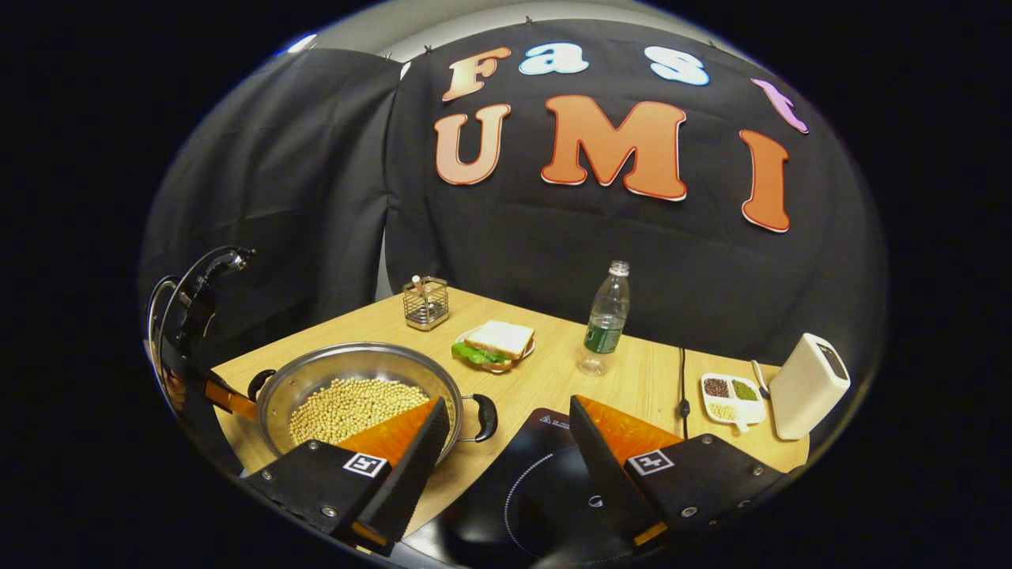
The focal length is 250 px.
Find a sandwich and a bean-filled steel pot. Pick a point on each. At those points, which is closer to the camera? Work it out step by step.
Sandwich: pixel (493, 346), depth ≈ 43.2 cm
Bean-filled steel pot: pixel (360, 360), depth ≈ 32.0 cm
Depths: 32.0 < 43.2
Closer: bean-filled steel pot
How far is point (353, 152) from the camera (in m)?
0.60
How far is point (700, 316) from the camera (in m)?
0.51
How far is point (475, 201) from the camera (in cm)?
70.4
